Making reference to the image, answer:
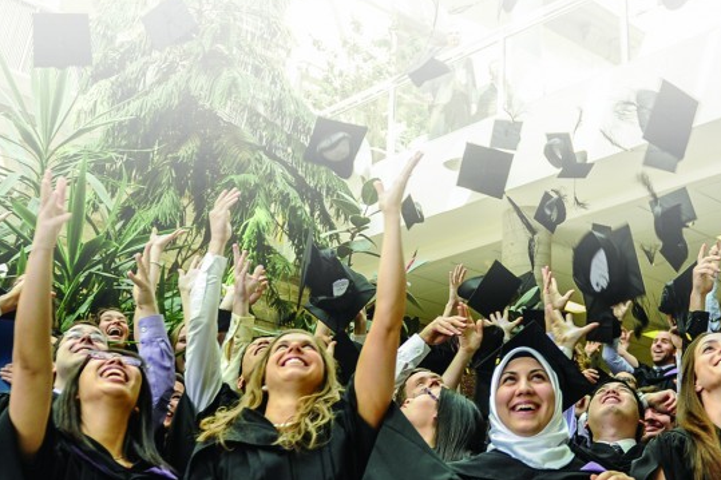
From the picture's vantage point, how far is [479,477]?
267cm

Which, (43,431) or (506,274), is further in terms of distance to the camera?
(506,274)

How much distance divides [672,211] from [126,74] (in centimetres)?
331

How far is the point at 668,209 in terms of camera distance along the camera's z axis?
5.41 meters

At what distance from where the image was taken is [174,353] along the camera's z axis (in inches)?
153

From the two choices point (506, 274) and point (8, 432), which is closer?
point (8, 432)

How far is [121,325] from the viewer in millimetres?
3693

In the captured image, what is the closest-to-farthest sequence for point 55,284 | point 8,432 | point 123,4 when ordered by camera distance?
point 8,432
point 55,284
point 123,4

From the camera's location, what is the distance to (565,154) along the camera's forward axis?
632 centimetres

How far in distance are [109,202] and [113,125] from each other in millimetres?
859

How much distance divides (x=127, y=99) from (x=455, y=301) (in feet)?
10.8

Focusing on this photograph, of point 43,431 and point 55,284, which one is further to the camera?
point 55,284

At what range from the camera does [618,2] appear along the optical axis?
7815mm

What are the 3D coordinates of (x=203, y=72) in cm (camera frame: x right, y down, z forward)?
(-89, -95, 692)

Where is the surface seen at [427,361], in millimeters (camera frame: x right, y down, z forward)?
(234, 420, 4211)

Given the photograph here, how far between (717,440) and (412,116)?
648 centimetres

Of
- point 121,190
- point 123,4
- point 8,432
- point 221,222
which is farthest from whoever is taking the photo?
point 123,4

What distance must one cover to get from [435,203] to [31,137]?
144 inches

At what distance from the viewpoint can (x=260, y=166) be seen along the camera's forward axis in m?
6.62

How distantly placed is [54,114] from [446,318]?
2592mm

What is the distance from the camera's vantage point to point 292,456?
2648 millimetres

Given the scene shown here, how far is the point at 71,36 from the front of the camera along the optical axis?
477 cm

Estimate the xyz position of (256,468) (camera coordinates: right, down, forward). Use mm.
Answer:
(-219, 485, 2631)
